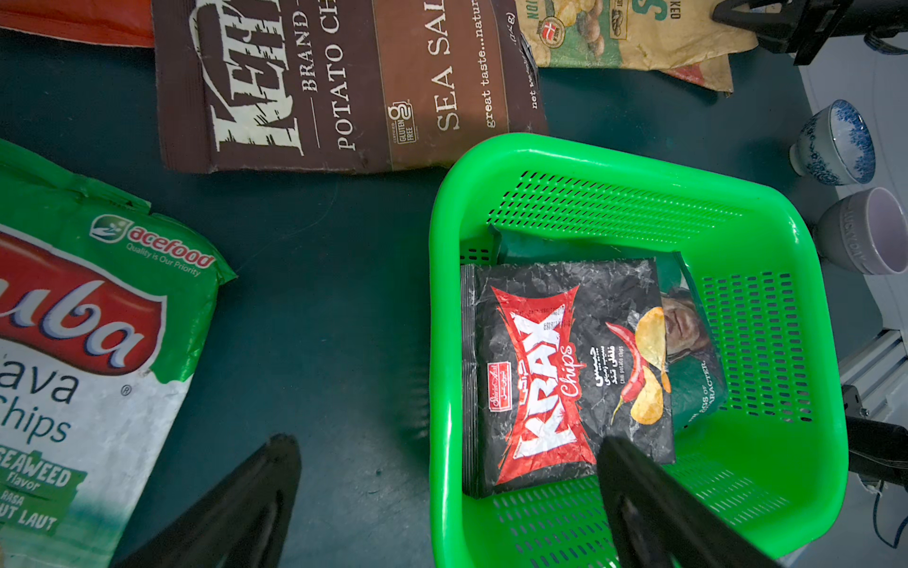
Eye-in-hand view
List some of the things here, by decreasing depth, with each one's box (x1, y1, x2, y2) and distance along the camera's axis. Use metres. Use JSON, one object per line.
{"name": "beige snack bag", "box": [517, 0, 757, 70], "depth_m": 0.347}
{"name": "green chips bag", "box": [493, 229, 728, 432], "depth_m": 0.294}
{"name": "green plastic basket", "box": [430, 134, 847, 568], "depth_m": 0.286}
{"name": "black chips bag", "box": [462, 259, 674, 497], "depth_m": 0.246}

